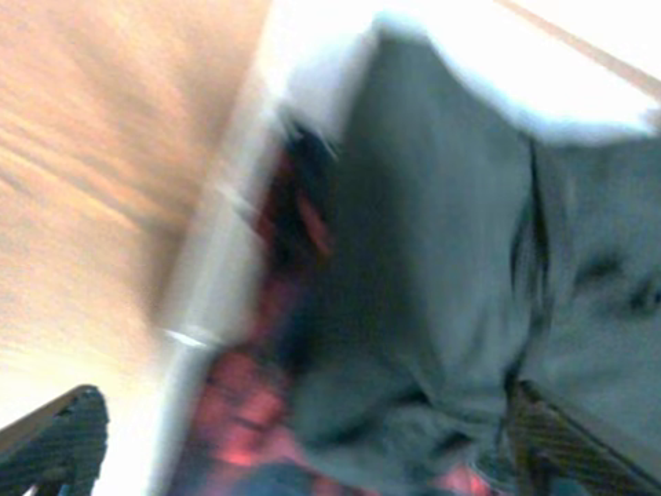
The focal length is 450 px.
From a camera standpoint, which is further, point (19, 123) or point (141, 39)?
point (141, 39)

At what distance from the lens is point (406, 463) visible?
17.5 centimetres

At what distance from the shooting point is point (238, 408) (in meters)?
0.137

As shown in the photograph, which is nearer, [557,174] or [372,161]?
[372,161]

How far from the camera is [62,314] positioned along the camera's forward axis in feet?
0.773

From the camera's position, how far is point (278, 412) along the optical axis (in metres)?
0.149

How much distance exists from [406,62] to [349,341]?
0.350ft

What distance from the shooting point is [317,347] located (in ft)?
0.481

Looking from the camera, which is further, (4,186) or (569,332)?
(4,186)

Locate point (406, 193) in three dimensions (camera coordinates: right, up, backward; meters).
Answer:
(0.027, 0.020, -0.164)

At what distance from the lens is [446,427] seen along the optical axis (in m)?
0.178

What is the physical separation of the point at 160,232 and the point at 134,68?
4.38 inches

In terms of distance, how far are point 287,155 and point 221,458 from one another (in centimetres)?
10.5

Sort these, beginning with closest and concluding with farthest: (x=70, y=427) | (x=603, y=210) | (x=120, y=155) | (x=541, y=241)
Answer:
1. (x=70, y=427)
2. (x=541, y=241)
3. (x=603, y=210)
4. (x=120, y=155)

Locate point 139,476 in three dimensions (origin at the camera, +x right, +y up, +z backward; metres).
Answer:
(-0.104, -0.124, -0.235)

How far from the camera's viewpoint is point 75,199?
0.251 m

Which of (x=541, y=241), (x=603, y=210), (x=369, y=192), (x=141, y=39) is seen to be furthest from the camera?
(x=141, y=39)

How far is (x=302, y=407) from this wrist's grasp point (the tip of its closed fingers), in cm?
5.9

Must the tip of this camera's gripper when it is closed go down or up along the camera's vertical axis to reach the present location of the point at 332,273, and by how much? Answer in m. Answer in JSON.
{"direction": "up", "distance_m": 0.025}

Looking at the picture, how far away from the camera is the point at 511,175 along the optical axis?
19.7 centimetres

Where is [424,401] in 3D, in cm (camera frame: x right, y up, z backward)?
(3.6, -5.9, -17.4)

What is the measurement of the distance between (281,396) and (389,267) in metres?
0.057

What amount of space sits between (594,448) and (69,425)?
0.088 meters

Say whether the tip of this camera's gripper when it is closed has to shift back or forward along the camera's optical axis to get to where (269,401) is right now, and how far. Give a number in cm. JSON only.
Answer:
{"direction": "forward", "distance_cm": 5.0}

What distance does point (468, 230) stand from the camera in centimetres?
17.8

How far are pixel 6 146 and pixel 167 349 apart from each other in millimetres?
149

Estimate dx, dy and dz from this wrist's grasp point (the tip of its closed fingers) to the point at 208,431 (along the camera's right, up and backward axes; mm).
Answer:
(-30, -23, -40)
